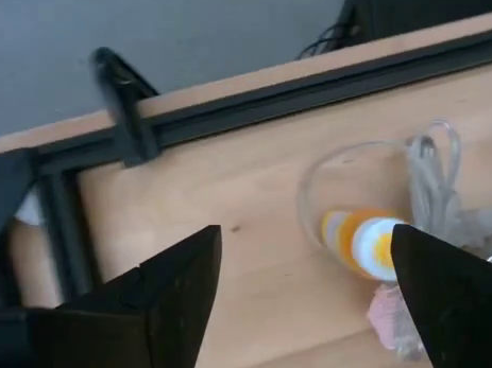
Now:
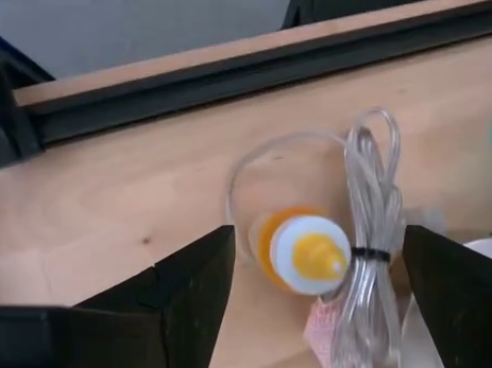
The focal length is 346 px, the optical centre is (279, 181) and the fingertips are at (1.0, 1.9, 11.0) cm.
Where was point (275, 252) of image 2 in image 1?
[351, 242]
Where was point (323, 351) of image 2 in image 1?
[385, 329]
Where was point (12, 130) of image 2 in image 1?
[139, 137]
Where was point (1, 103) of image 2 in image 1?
[132, 115]
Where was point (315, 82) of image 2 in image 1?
[382, 93]
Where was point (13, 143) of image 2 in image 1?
[140, 147]
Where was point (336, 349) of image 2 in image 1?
[396, 328]
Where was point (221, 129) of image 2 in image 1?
[299, 136]
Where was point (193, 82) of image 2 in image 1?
[277, 96]
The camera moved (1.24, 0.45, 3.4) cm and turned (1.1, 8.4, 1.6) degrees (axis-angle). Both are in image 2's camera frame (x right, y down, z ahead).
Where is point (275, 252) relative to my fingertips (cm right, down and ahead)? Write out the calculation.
In image 1: (351, 242)
Lens distortion: small
With the camera's turn undone = (351, 242) rotated by (-1.1, -8.4, -1.6) degrees = (301, 246)
Parallax in x = 301 − 275 = 26 px
Pixels from centre = 301 − 279 = 22 px
Depth = (focal length × move right − pixels from centre × move ahead) / parallax = (346 × 1.24 − 22 × 3.4) / 26 = (429.04 − 74.8) / 26 = 354.24 / 26 = 13.6 cm
Right of the camera = (x − centre x) × depth / focal length = (275 − 279) × 13.6 / 346 = -0.2 cm
Down from the camera = (y − centre y) × depth / focal length = (252 − 181) × 13.6 / 346 = 2.8 cm
Offset = (right, down, depth) − fingertips = (-0.2, 2.8, 13.6) − (1.0, 1.9, 11.0) = (-1.2, 0.9, 2.6) cm
Is that point where the fingertips would close? no
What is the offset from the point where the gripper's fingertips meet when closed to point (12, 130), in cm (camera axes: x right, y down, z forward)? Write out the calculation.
In image 1: (139, 137)
Lens distortion: small
With the camera's turn undone = (139, 137) rotated by (-1.1, -8.4, -1.6) degrees = (75, 146)
Parallax in x = 75 − 12 = 63 px
Pixels from centre = 75 − 279 = -204 px
Depth = (focal length × move right − pixels from centre × move ahead) / parallax = (346 × 1.24 − (-204) × 3.4) / 63 = (429.04 − (-693.6)) / 63 = 1122.64 / 63 = 17.8 cm
Right of the camera ≈ -14.0 cm
Down from the camera ≈ -2.7 cm
Offset = (right, down, depth) − fingertips = (-14.0, -2.7, 17.8) − (1.0, 1.9, 11.0) = (-15.0, -4.6, 6.8) cm
Is that point where the fingertips would close? no
